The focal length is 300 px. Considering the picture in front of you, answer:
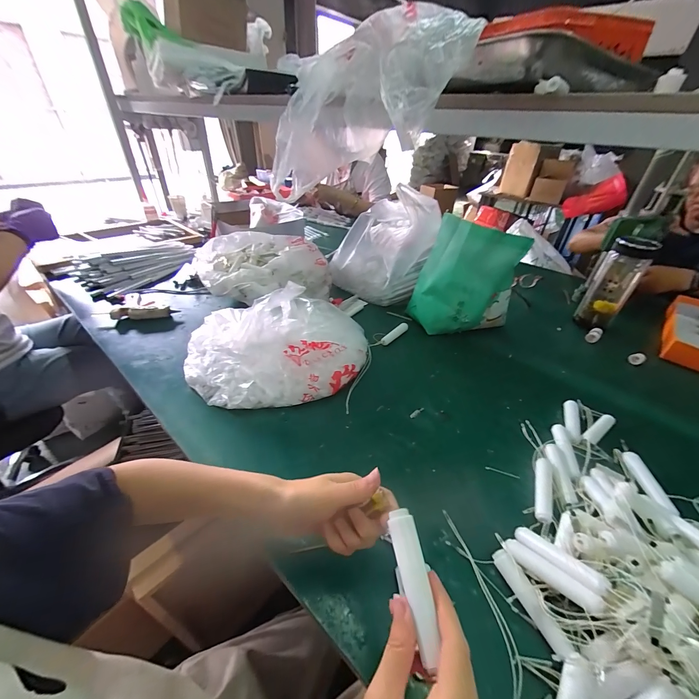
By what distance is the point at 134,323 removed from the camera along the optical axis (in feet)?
2.307

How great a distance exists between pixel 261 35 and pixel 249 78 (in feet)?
1.377

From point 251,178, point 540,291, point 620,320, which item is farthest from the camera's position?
point 251,178

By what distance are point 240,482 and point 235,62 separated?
119.5 cm

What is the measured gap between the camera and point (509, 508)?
0.387 m

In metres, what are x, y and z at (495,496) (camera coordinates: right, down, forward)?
(0.192, 0.194, 0.400)

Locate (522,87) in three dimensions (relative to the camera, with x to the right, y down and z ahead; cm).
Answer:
(21.1, -31.9, 37.0)

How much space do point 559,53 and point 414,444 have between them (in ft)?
1.676

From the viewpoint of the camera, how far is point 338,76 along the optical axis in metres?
0.478

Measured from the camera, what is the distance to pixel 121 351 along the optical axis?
2.021 ft

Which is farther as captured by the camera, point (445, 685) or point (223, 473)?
point (223, 473)

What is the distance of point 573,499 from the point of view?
386mm

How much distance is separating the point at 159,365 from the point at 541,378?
0.753m

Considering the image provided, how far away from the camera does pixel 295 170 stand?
1.929 feet

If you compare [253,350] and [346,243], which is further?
[346,243]

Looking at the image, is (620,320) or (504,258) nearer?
(504,258)

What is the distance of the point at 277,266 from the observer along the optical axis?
2.371 ft

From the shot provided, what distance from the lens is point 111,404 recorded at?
4.378 ft

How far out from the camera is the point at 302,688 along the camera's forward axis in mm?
465

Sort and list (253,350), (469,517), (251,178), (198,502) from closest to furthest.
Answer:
(198,502) → (469,517) → (253,350) → (251,178)

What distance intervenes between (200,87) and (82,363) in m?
0.909

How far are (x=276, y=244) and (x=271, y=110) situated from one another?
0.292 m

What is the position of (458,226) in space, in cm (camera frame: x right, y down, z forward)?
(22.9, -25.8, 64.2)
